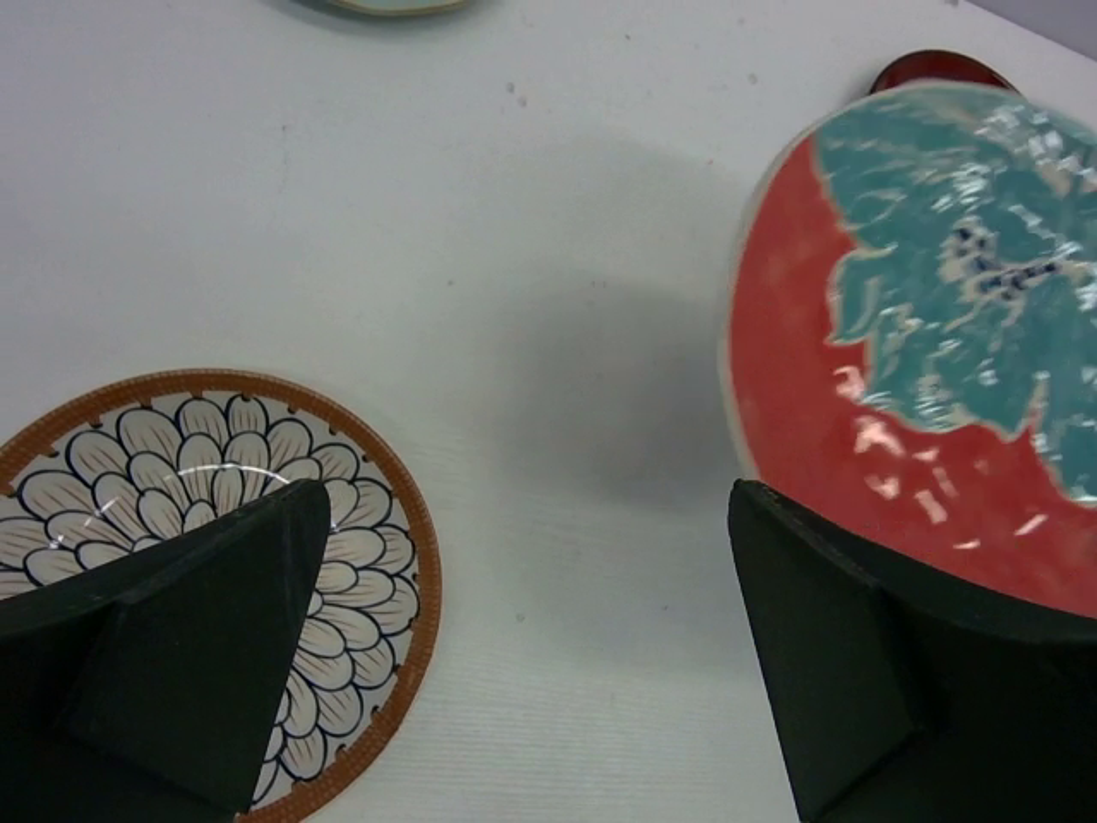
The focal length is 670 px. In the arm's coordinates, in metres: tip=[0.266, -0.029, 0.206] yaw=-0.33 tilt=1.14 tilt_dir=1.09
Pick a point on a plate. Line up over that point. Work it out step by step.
Plate: at (139, 462)
Where the gripper would land: (425, 538)
Gap right in the picture ≈ -0.126 m
Gap up in the picture ≈ 0.031 m
Picture right, in the arm's axes = (cos(yaw), sin(yaw)) = (cos(-0.33), sin(-0.33)) = (0.946, -0.324)
Picture up, in the arm's axes = (-sin(yaw), cos(yaw)) = (0.324, 0.946)
Move = gap right × picture right + gap up × picture up = -0.126 × (0.946, -0.324) + 0.031 × (0.324, 0.946) = (-0.109, 0.070) m
New position = tip + move = (0.266, -0.029) + (-0.109, 0.070) = (0.157, 0.041) m
Length of the move = √((-0.109)² + 0.070²) = 0.130 m
Lined up before moving (within 0.02 m)? 0.130 ≥ 0.02, so no
